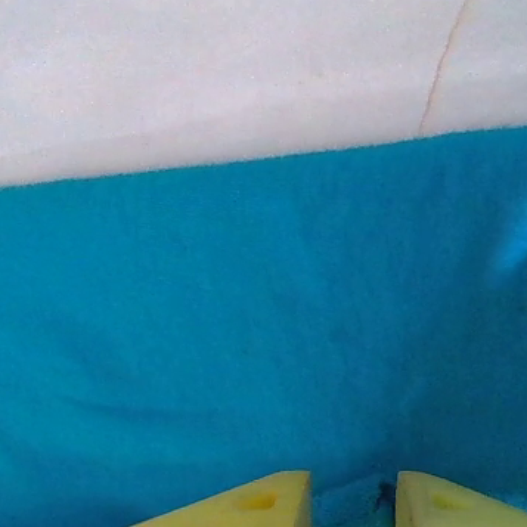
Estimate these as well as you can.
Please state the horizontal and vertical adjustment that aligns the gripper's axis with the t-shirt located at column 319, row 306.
left 6 mm, up 24 mm
